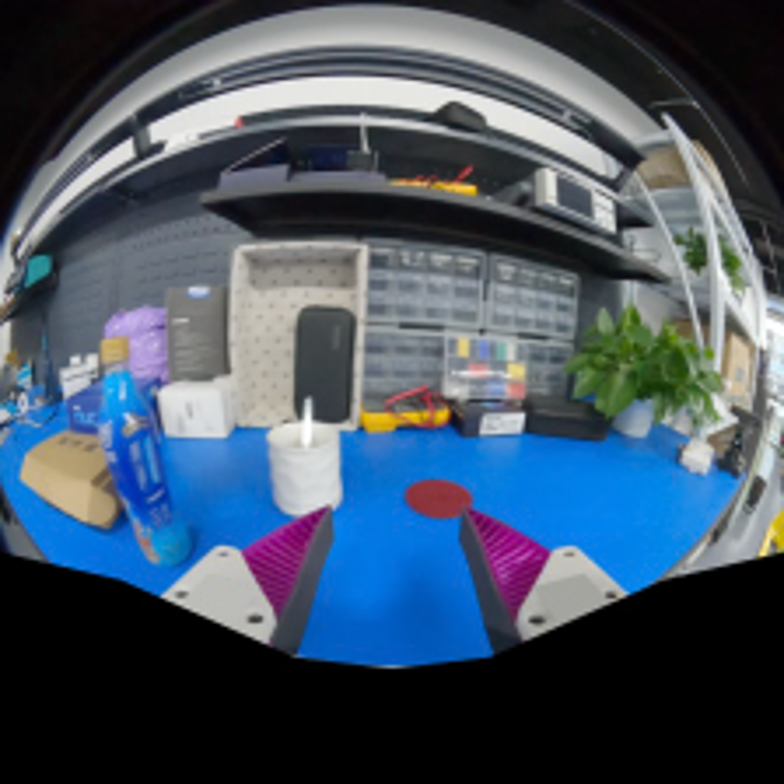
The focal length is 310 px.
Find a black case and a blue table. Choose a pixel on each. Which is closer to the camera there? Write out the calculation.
Black case: at (323, 362), depth ≈ 54.6 cm
Blue table: at (526, 491), depth ≈ 39.7 cm
Comparison: 39.7 < 54.6
Closer to the camera: blue table
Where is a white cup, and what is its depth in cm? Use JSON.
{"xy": [306, 463], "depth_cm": 30.3}
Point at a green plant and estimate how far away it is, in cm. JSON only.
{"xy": [649, 369], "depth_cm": 45.8}
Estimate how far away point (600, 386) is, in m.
0.548
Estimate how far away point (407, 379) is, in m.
0.681
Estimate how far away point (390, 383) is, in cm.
67.9
